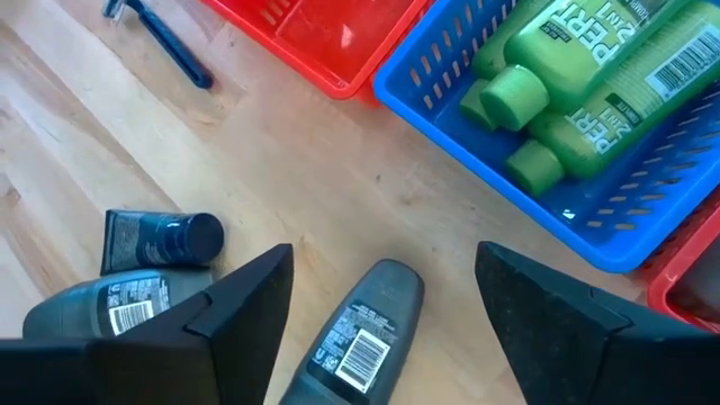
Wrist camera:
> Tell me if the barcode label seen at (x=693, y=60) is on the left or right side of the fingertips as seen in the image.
right
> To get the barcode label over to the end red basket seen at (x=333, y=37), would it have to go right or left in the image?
left
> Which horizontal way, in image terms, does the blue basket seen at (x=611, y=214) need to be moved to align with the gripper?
left
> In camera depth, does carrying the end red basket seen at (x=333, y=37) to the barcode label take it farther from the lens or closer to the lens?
closer
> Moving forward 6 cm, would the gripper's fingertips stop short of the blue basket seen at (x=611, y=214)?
no
